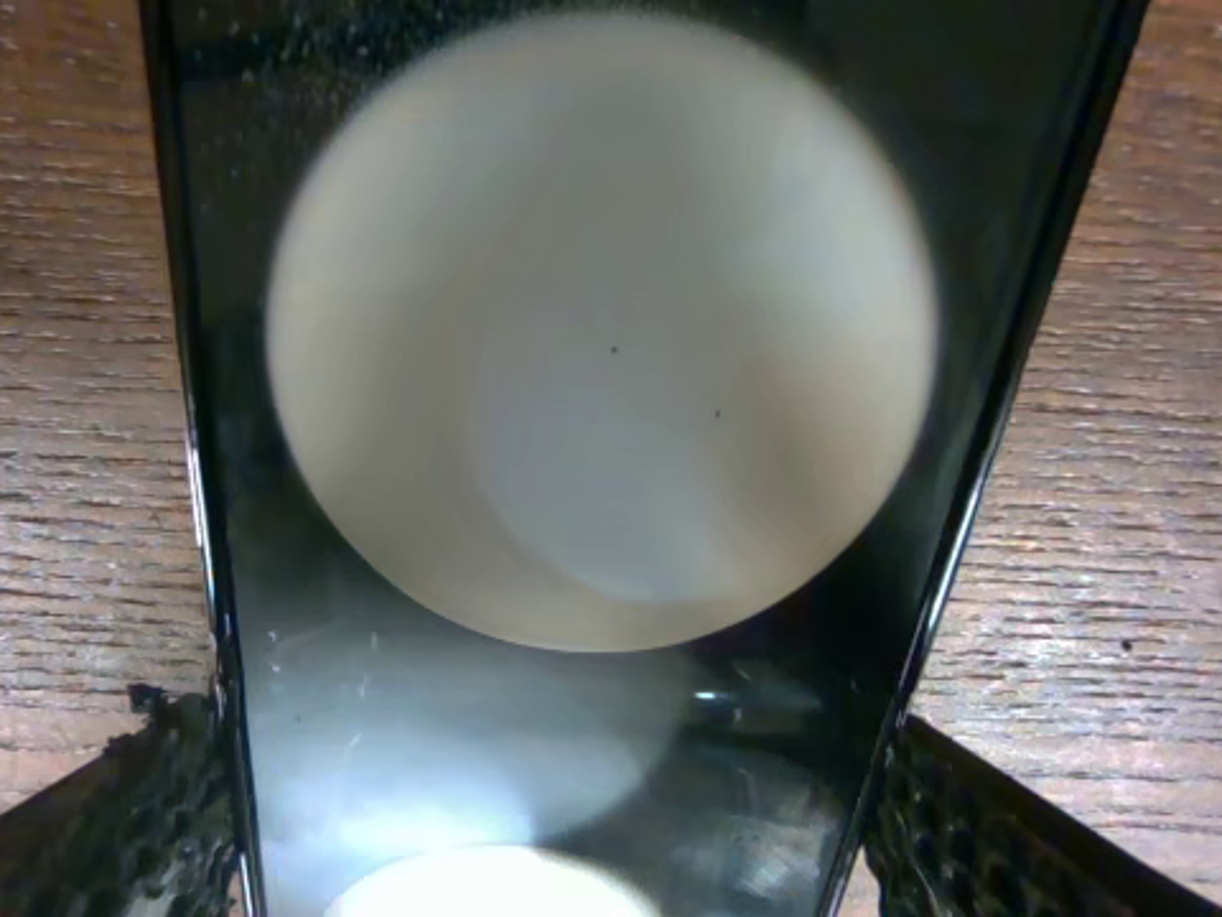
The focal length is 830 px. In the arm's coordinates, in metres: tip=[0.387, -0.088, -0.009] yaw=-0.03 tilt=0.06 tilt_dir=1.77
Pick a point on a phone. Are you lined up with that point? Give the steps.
Phone: pixel (645, 778)
Spot straight below the gripper: (560, 752)
Error right in the image ≈ 0.009 m
Error up in the image ≈ 0.001 m
Image right, in the arm's axes = (cos(yaw), sin(yaw)) = (cos(-0.03), sin(-0.03)) = (1.000, -0.030)
Image up, in the arm's axes = (-sin(yaw), cos(yaw)) = (0.030, 1.000)
Move = error right × image right + error up × image up = 0.009 × (1.000, -0.030) + 0.001 × (0.030, 1.000) = (0.009, 0.001) m
Goal = tip + move = (0.387, -0.088) + (0.009, 0.001) = (0.396, -0.087) m
Distance to move = √(0.009² + 0.001²) = 0.009 m
Lined up (within 0.02 m)? 0.009 < 0.02, so yes
